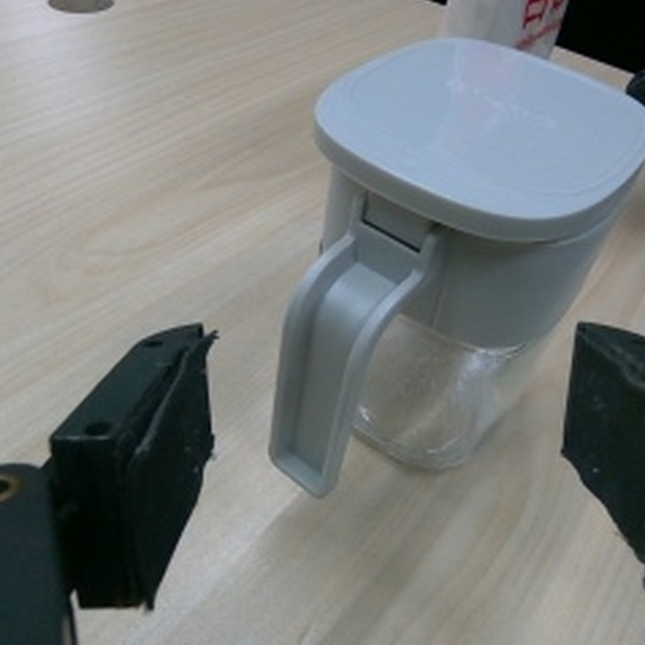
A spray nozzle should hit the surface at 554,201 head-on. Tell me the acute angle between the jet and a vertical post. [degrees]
~3 degrees
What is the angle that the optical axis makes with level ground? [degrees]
~46 degrees
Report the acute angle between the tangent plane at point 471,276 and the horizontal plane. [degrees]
~80 degrees
